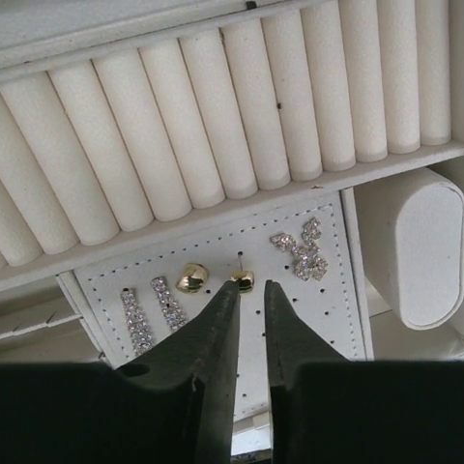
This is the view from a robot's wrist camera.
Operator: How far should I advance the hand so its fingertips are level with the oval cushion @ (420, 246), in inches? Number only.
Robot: 0.9
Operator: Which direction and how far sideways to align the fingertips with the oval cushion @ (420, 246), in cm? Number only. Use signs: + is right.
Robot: 6.6
